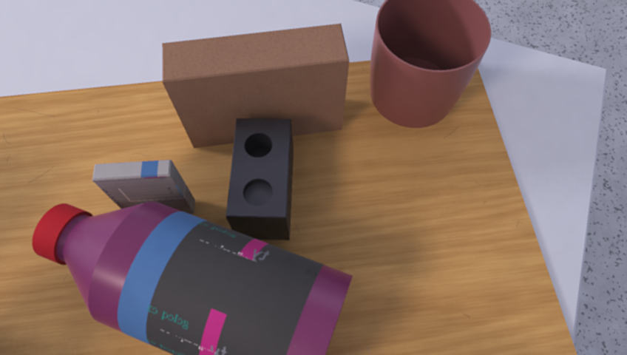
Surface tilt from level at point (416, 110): 86°
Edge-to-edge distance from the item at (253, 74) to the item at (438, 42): 2.1 cm
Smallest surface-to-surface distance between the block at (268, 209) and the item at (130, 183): 2.7 cm
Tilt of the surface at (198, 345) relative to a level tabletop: 51°
